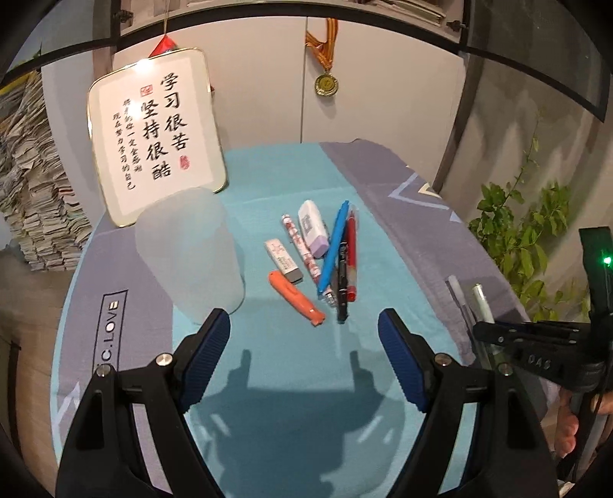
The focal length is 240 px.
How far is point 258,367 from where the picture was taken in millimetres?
168

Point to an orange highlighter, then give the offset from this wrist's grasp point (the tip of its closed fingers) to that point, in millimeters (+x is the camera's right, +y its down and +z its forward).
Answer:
(297, 299), offset (-9, 8, 72)

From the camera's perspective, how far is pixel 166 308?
19.5cm

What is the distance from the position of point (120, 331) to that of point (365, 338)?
0.777 feet

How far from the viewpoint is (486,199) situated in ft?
1.504

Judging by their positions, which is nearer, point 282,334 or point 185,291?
point 185,291

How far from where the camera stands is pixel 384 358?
176 millimetres

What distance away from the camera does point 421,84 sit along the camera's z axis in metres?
0.517

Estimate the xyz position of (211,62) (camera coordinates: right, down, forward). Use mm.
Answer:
(-232, -453, 397)

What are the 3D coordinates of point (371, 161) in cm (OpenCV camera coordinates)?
(12.3, -17.2, 41.9)

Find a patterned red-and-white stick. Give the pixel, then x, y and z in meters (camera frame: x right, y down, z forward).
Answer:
(301,245), at (-0.007, -0.005, 0.249)

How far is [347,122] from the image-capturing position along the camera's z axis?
59.9 centimetres

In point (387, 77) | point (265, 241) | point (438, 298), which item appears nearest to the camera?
point (438, 298)

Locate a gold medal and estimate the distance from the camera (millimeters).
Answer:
(326, 84), 492 millimeters

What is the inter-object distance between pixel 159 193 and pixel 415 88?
0.712m

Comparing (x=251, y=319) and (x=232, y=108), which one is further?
(x=232, y=108)

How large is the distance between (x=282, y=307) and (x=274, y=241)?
0.075m

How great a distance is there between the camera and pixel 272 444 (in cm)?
12.5

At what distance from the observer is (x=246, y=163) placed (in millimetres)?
385

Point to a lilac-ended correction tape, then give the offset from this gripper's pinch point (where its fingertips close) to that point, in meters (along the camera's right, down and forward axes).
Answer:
(314, 228), offset (0.008, -0.057, 0.116)

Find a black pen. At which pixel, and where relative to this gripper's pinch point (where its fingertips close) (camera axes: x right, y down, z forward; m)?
(342, 291), offset (0.032, 0.003, 0.080)

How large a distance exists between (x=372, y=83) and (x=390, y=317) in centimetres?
65.9

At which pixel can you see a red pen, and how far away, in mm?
[351, 257], 243 mm
